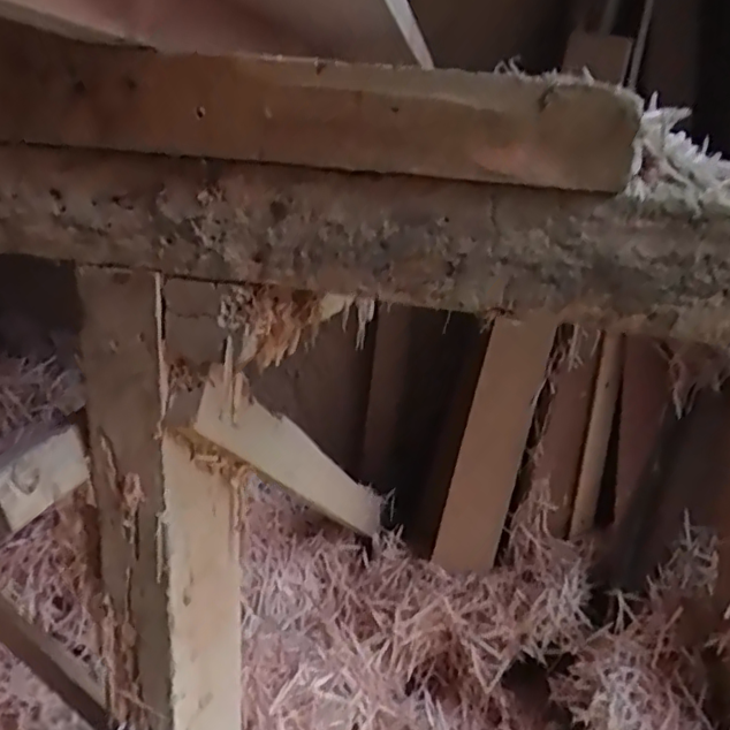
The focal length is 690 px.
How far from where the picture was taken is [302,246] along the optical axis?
1.173 feet

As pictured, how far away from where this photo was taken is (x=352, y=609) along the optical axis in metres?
0.87

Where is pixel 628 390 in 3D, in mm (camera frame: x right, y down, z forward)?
(335, 33, 878)

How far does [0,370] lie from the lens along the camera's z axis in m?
0.87

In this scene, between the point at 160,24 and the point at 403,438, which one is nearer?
the point at 160,24

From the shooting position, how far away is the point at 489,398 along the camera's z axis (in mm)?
1069

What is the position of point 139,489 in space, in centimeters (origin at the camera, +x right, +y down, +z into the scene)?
(-13.1, 7.3, 40.1)

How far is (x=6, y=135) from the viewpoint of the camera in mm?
346

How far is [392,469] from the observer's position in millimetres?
1071

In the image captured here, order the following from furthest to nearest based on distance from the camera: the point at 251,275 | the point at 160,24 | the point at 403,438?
the point at 403,438, the point at 251,275, the point at 160,24

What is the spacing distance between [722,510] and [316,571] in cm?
50.1

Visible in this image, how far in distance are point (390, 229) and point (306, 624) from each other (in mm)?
613

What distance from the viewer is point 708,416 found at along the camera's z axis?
79.6 centimetres

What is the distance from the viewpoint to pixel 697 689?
723 millimetres

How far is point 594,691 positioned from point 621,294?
56.0 cm

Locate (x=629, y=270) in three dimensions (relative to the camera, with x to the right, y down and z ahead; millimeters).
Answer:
(129, -46, 335)

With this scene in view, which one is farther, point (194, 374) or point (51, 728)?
point (51, 728)

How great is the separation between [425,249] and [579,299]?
0.08 meters

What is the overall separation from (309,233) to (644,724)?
0.64 metres

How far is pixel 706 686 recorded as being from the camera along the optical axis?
0.72 m

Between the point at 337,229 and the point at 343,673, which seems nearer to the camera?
the point at 337,229

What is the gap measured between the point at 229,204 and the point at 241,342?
73 millimetres

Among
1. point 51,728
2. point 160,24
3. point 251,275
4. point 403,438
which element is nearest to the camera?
point 160,24
